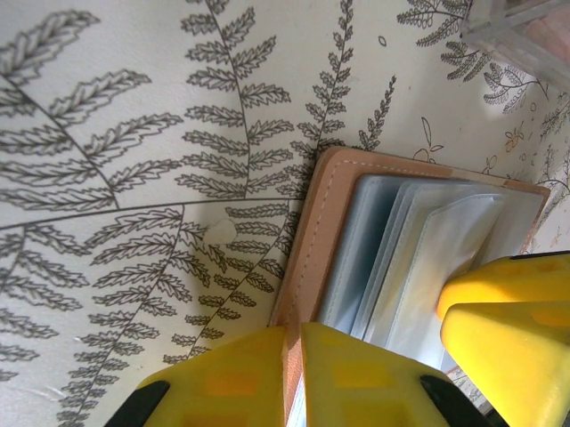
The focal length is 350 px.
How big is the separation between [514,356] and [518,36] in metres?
0.09

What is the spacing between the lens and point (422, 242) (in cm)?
10.8

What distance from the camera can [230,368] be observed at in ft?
0.23

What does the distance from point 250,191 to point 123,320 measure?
3.6cm

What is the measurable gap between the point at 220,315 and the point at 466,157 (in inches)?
3.97

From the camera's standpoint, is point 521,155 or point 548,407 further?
point 521,155

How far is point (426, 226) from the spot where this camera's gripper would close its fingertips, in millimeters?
52

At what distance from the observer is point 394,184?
9.1 centimetres

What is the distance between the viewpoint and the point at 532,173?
170 millimetres

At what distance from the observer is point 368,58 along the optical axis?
0.08m

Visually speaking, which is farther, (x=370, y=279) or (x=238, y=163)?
(x=370, y=279)

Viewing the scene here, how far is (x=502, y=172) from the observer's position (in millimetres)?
148

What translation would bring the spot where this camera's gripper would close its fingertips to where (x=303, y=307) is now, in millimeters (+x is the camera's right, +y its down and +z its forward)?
(2, -10, -2)

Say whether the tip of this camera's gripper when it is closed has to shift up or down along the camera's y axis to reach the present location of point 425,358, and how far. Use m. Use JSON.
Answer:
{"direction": "down", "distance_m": 0.027}

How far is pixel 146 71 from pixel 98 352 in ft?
0.17

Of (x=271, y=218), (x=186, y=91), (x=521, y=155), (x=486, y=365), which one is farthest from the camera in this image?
(x=521, y=155)

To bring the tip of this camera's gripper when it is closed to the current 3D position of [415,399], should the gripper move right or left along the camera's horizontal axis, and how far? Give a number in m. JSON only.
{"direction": "right", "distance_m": 0.019}

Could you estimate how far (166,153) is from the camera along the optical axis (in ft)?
0.20

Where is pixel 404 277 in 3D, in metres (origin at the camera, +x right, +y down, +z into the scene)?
(0.037, 0.020, 0.109)

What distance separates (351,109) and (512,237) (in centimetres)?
13.1

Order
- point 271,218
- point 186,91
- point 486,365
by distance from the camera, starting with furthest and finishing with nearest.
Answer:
point 486,365 → point 271,218 → point 186,91

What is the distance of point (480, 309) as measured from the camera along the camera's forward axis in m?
0.11

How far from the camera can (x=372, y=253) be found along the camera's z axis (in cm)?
9.5

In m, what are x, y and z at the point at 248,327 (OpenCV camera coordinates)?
(-0.010, 0.029, 0.089)

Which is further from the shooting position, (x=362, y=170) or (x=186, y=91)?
(x=362, y=170)

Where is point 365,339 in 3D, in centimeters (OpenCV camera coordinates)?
(2.4, 3.9, 10.9)

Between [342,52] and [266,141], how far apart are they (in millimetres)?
26
